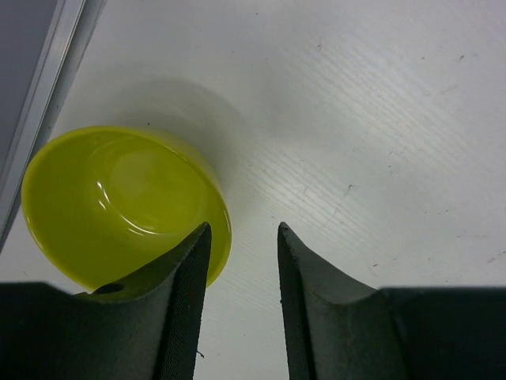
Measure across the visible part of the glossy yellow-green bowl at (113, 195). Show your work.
Real size: about 10.5 cm
Edge pixels: (23, 210), (224, 203)
Size in pixels = sqrt((224 - 23)^2 + (210 - 203)^2) = 201 px
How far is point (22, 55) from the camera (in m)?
0.176
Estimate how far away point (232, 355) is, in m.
0.284
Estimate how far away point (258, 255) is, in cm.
23.0
